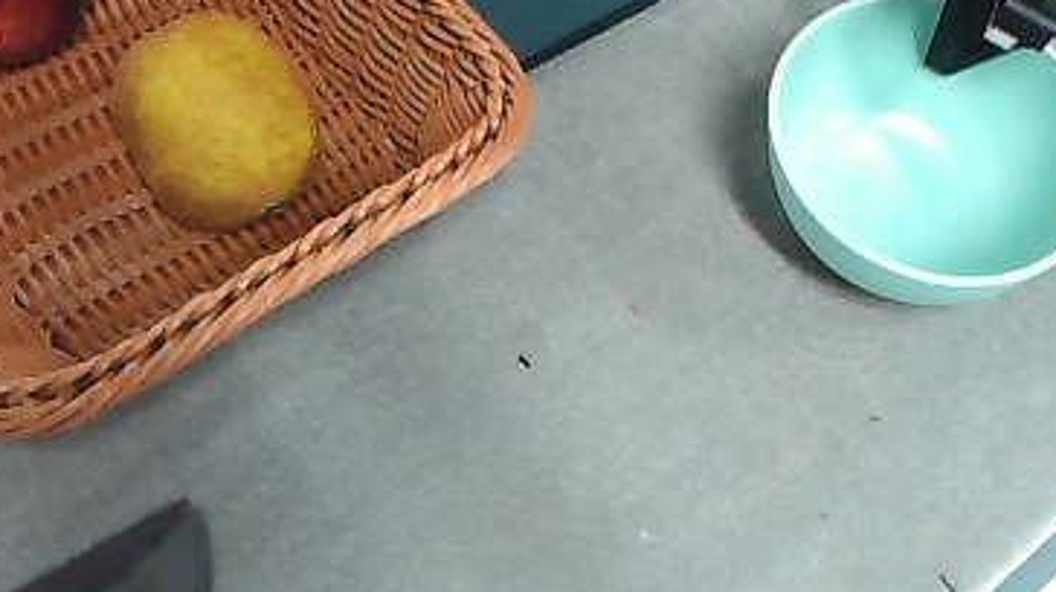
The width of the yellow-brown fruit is 0.058 m.
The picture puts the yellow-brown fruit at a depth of 0.412 m.
